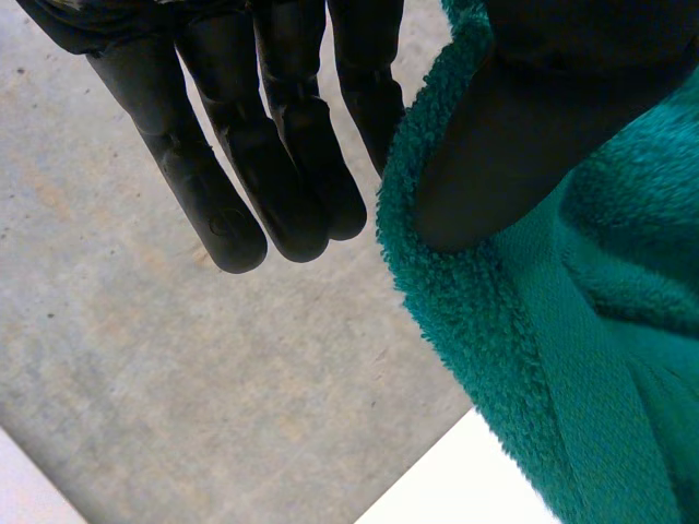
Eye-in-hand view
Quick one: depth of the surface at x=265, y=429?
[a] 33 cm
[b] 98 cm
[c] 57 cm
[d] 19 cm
c
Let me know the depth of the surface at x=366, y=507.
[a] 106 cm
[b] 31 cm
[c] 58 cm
c
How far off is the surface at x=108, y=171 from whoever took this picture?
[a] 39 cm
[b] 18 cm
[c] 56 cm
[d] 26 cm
c
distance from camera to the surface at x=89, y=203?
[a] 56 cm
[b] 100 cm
a
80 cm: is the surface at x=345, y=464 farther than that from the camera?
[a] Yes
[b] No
b
